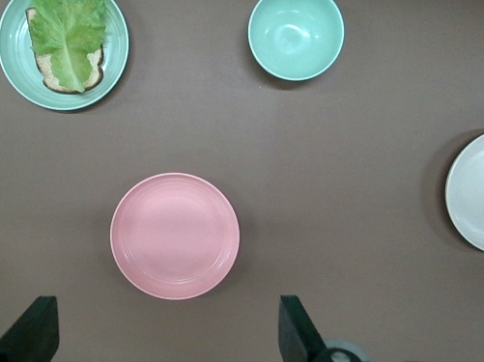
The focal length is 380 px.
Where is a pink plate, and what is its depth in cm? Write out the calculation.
Position in the image: (174, 226)
Edge pixels: (114, 216), (235, 256)
Span in the image = √((235 − 114)² + (256 − 216)²) = 127 px
True span ≈ 19.7 cm
Distance from the camera = focal length × true span / span in the image = 380 × 19.7 / 127 = 58.9 cm
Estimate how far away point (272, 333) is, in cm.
60.4
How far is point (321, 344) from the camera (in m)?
0.115
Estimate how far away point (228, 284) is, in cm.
60.2
